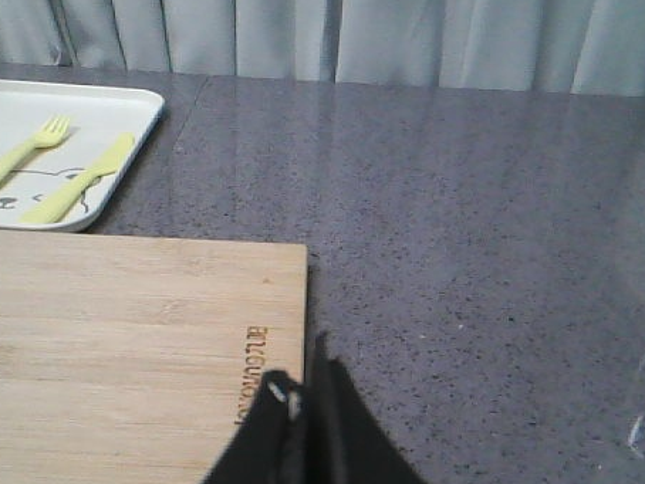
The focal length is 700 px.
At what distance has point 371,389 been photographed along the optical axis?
350mm

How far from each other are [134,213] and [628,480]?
338mm

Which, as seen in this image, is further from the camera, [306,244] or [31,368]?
[306,244]

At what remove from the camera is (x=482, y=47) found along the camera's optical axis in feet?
2.415

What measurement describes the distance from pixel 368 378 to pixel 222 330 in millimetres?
78

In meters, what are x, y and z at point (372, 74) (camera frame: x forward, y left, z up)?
(0.756, -0.054, 0.181)

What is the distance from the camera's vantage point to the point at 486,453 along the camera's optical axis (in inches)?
12.62

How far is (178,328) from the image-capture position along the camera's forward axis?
35.4 centimetres

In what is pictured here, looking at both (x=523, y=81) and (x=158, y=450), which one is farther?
(x=523, y=81)

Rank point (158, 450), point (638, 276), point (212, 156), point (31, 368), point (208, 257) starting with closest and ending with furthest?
point (158, 450) < point (31, 368) < point (208, 257) < point (638, 276) < point (212, 156)

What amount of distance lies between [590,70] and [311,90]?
290 mm

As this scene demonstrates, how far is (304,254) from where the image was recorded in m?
0.422

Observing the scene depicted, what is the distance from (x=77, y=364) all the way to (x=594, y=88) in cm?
62.9

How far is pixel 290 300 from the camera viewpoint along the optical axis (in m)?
0.381

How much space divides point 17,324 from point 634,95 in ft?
2.178

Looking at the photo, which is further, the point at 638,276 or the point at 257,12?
the point at 257,12

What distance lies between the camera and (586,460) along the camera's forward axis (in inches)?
12.66

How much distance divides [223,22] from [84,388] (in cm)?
50.8

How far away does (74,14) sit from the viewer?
28.41 inches

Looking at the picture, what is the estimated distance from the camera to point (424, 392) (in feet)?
1.152

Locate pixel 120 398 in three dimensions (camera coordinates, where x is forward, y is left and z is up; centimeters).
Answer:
(31.0, 9.0, -7.0)

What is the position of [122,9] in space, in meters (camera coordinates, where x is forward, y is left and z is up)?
(0.720, 0.208, 0.243)

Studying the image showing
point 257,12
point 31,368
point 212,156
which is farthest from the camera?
point 257,12
